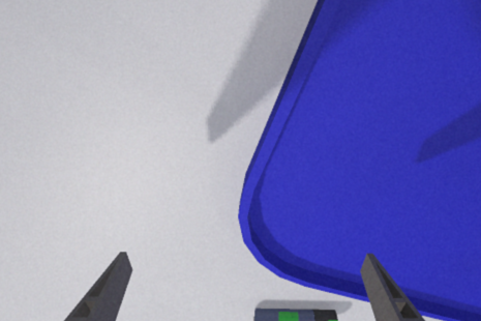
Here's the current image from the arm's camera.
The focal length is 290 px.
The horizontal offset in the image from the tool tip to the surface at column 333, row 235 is 5.3 centimeters to the right.
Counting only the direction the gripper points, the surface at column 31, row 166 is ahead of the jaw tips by 5.4 centimeters.
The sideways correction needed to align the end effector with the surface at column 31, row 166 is 11.9 centimeters to the left.
